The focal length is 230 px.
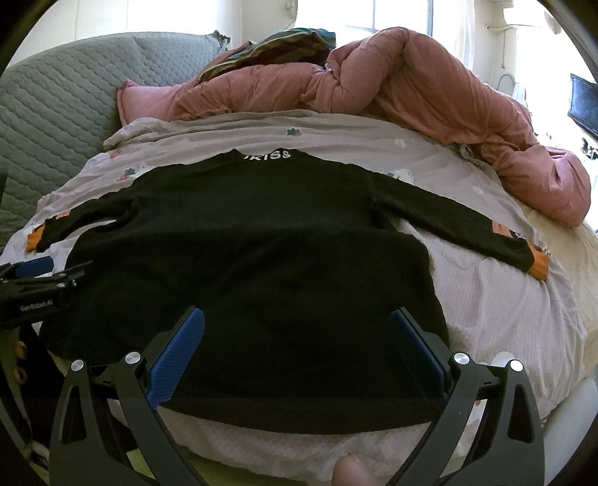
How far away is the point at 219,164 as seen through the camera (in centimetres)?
41.0

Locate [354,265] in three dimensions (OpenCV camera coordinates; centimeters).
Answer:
(5.1, 1.7, 20.2)

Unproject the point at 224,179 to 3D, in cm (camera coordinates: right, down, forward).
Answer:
(-12.3, -11.2, 36.3)

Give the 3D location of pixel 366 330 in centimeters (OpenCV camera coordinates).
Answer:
(5.4, 6.6, 16.5)

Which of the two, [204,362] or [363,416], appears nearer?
[363,416]

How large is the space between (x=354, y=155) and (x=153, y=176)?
0.421 meters

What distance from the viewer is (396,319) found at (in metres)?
0.103

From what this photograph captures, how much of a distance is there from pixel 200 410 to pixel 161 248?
167 mm

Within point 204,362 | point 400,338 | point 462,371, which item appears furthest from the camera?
point 204,362

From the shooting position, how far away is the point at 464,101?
38.3 centimetres

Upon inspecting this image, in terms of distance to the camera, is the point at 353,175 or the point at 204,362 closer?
the point at 204,362

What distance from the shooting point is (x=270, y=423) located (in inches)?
4.61

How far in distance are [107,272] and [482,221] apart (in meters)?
0.546

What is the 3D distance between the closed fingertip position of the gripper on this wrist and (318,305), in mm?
56

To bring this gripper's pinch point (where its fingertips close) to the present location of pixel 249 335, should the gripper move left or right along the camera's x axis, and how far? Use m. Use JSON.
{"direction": "left", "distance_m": 0.038}

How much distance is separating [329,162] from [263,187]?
154mm

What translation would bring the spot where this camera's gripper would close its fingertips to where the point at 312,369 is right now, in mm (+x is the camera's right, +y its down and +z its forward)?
(10, 51, 17)

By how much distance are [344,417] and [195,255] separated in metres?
0.195

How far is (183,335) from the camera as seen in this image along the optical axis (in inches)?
3.36

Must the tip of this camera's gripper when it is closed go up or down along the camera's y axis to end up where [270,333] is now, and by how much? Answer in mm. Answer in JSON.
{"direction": "down", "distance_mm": 30}

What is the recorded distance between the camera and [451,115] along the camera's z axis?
0.455 metres

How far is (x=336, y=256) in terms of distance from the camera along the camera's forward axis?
0.683 feet

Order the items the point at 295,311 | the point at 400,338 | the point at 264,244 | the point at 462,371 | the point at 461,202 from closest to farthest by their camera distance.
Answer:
the point at 462,371 → the point at 400,338 → the point at 295,311 → the point at 264,244 → the point at 461,202

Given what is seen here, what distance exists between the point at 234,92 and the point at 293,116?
0.666ft

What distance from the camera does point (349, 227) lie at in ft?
0.752

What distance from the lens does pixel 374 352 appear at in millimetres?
152

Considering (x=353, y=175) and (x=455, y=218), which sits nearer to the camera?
(x=455, y=218)
